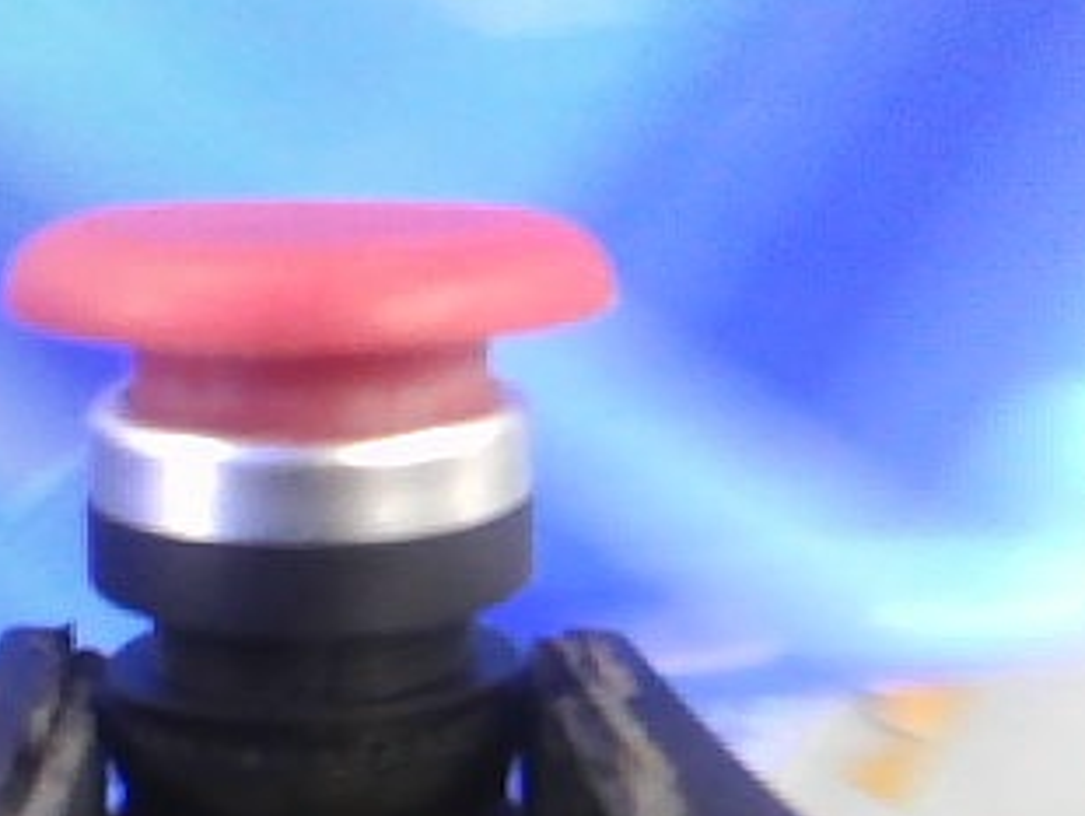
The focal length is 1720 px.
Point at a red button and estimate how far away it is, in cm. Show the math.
Position in the image: (278, 320)
Endpoints: (29, 322), (558, 322)
Size in the image = 558 − 29 = 529 px
Physical size ≈ 3.3 cm
Distance from the camera = focal length × physical size ÷ size in the image = 1720 × 3.3 ÷ 529 = 10.7 cm
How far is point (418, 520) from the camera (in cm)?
10.6
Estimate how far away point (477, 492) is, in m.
0.109
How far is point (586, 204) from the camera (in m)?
0.394
